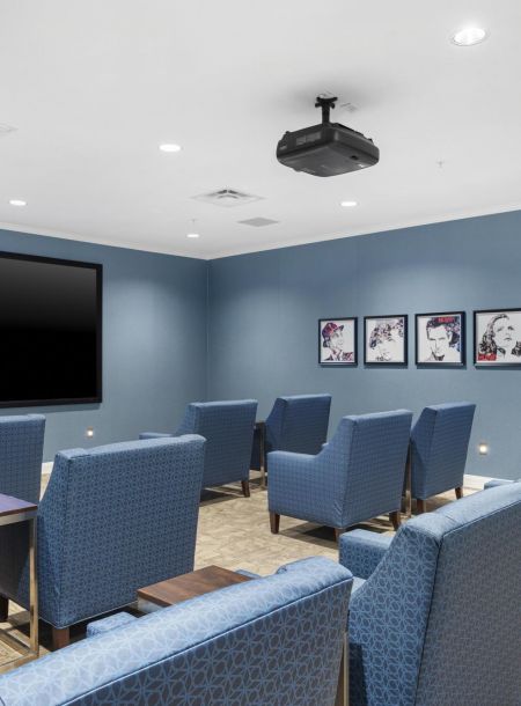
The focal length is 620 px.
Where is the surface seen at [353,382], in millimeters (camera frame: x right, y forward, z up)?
(919, 6066, -291)

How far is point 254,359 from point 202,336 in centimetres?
85

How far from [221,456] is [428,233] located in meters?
2.79

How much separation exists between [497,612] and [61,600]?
4.70 feet

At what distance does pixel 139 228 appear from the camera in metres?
5.93

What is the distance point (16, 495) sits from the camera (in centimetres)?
321

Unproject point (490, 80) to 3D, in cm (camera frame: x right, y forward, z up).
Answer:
(102, 273, 121)

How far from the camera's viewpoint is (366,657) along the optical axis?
1298mm

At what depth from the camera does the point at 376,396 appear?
588 centimetres

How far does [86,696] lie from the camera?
672mm

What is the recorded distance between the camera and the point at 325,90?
2852mm

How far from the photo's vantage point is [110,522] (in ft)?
7.18

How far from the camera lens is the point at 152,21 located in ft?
7.36

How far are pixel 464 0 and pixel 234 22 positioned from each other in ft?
2.66

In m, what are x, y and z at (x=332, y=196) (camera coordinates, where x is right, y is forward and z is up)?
(0.56, 4.73, 1.21)

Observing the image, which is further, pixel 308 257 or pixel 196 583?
pixel 308 257

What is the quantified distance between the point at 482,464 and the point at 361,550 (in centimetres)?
368

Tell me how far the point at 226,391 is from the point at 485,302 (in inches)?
128

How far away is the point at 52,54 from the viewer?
8.20 feet

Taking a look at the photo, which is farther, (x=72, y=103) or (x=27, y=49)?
(x=72, y=103)

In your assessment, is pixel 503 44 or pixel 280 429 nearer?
pixel 503 44

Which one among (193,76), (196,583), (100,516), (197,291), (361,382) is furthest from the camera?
(197,291)

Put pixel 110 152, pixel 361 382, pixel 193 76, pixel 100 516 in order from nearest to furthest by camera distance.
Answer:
1. pixel 100 516
2. pixel 193 76
3. pixel 110 152
4. pixel 361 382
